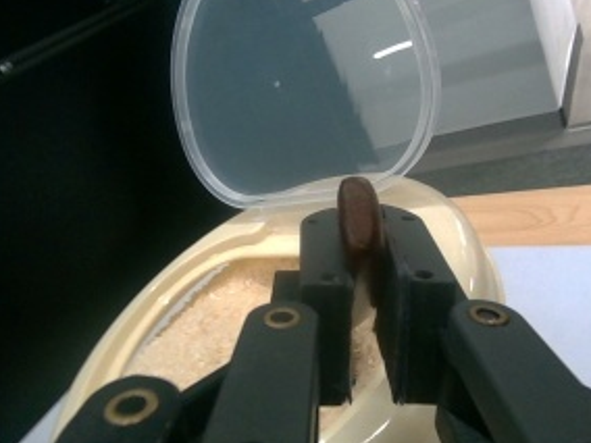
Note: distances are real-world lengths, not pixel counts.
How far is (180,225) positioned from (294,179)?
1.26 metres

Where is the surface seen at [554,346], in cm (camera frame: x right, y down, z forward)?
(15.8, 7.6, 26.6)

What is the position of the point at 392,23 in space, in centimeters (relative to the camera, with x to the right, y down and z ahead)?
(3.7, -7.6, 17.0)

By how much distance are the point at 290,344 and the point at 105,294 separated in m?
1.32

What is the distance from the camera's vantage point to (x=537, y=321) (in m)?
0.28

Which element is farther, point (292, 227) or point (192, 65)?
point (192, 65)

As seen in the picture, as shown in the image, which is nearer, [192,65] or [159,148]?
[192,65]

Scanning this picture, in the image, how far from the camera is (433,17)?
161.1 centimetres

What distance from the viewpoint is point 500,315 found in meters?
0.07

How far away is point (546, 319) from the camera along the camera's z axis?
0.925 ft

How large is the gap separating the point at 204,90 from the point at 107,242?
1.12 metres

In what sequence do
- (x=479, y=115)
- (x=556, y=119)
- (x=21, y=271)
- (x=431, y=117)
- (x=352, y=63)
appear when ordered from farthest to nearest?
(x=479, y=115) → (x=556, y=119) → (x=21, y=271) → (x=352, y=63) → (x=431, y=117)

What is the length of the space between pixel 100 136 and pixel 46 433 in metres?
0.94

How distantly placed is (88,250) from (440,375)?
1294mm

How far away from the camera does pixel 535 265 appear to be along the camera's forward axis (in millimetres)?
321

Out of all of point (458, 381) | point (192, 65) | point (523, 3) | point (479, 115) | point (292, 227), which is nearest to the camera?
point (458, 381)

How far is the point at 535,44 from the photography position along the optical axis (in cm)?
151.2

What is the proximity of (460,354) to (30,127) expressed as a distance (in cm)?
127.7

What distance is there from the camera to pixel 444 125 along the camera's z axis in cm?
191.1

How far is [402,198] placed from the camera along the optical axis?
7.73 inches

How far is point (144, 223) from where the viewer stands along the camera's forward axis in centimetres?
135.6

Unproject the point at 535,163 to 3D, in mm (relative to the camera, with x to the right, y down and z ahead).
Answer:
(853, -207, 1558)

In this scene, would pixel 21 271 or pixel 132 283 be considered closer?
pixel 21 271
